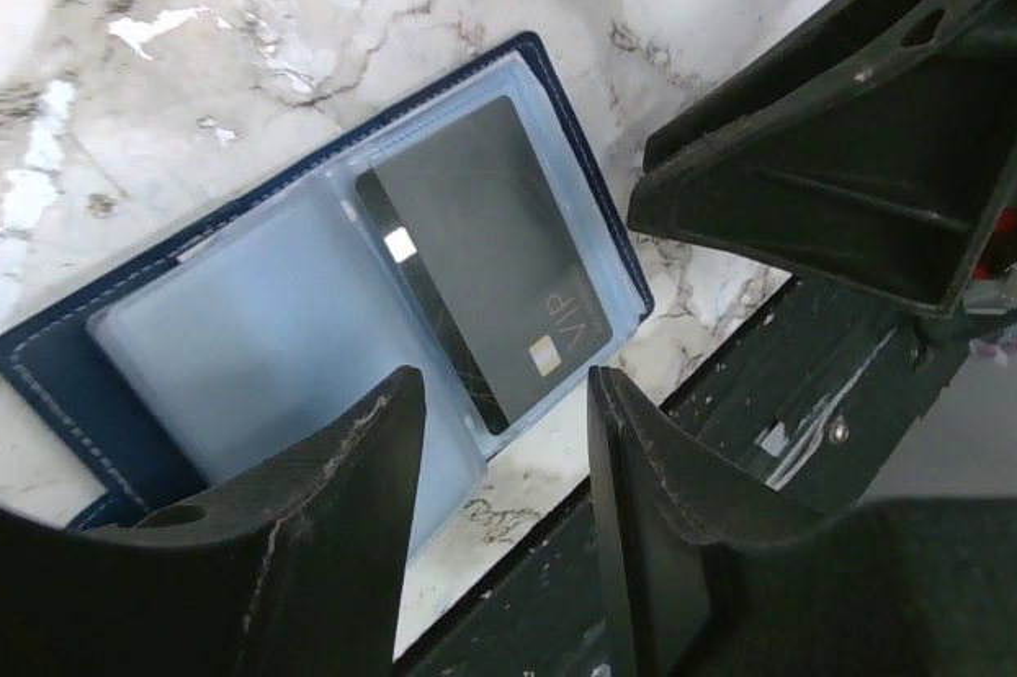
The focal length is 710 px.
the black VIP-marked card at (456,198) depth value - 19.2 cm
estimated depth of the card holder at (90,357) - 14.9 cm
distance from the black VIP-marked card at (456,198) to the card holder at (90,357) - 9.3 cm
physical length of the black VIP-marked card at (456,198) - 8.4 cm
